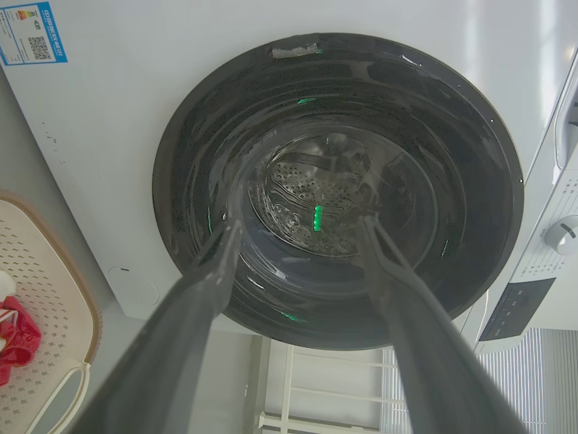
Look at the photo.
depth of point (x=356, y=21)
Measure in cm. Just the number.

29.9

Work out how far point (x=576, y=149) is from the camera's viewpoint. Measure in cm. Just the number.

34.7

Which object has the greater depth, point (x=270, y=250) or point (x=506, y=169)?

point (x=270, y=250)

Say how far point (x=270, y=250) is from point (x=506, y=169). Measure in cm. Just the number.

36.9

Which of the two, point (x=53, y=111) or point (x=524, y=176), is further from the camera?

point (x=53, y=111)

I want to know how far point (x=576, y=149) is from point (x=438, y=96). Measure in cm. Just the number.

22.5

